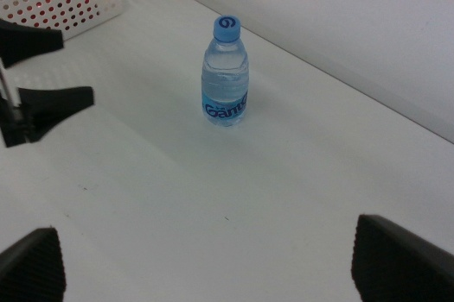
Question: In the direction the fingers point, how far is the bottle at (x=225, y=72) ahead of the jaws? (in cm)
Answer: 40.8 centimeters.

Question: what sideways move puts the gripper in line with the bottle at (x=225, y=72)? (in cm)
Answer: Right: 3.4 centimeters.

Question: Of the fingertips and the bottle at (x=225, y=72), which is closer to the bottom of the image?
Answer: The fingertips.

